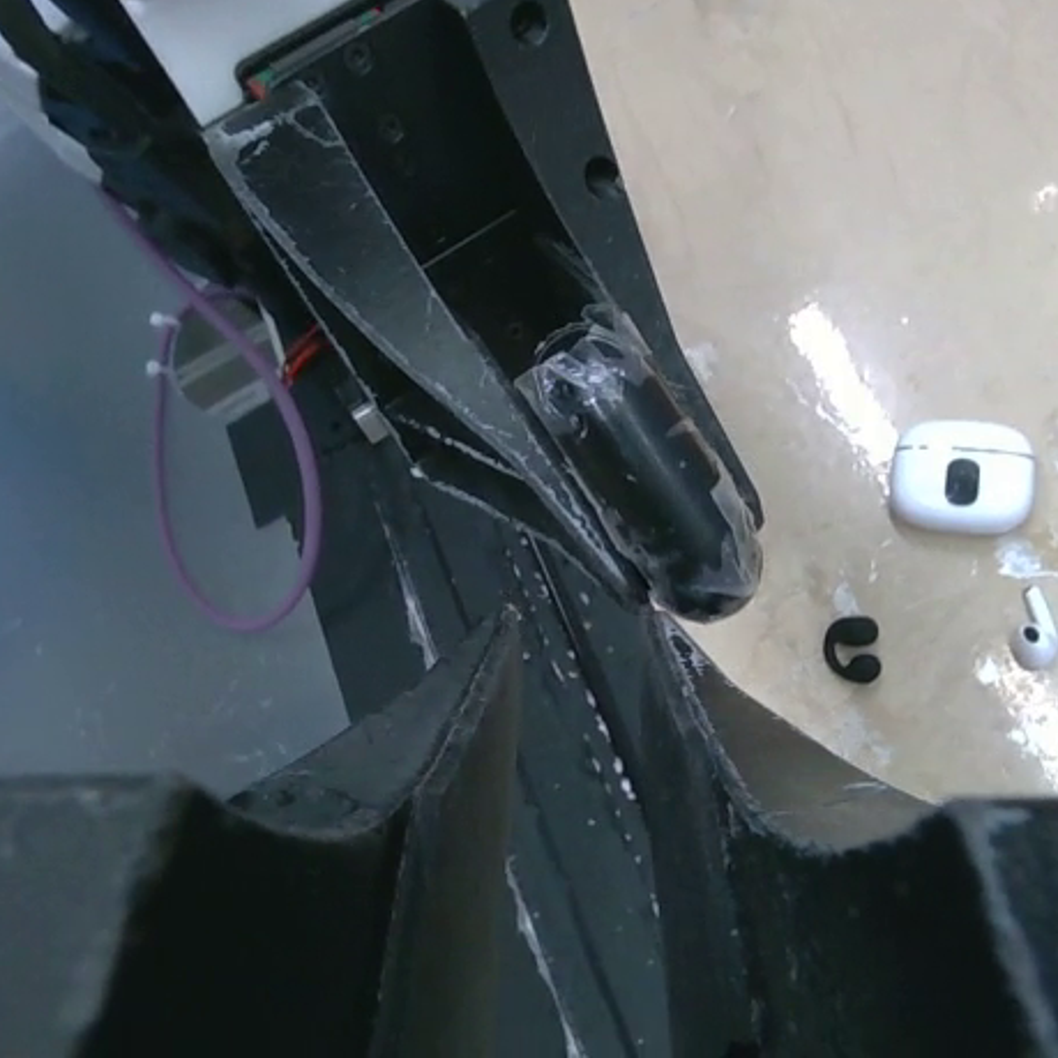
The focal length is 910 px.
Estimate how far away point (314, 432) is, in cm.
46.3
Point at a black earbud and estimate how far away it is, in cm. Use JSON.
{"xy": [854, 630], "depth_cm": 36.2}
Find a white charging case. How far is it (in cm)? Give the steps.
Position in the image: (962, 471)
Edges: (890, 477), (1033, 477)
Size in pixels = 1033 − 890 = 143 px
True size ≈ 5.3 cm
Distance from the camera = focal length × true size / size in pixels = 910 × 5.3 / 143 = 33.7 cm
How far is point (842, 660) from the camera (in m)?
0.367
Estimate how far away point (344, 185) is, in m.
0.169
